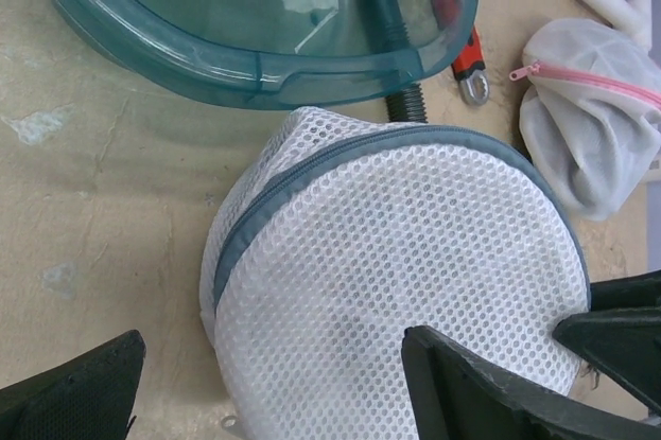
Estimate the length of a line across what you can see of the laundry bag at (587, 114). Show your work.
Real size ≈ 14.8 cm
Endpoints: (525, 67), (650, 163)
Apparent size = √((650 - 525)² + (163 - 67)²) = 158 px
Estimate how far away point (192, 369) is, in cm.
24.5
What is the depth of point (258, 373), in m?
0.170
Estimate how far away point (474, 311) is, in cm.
18.9
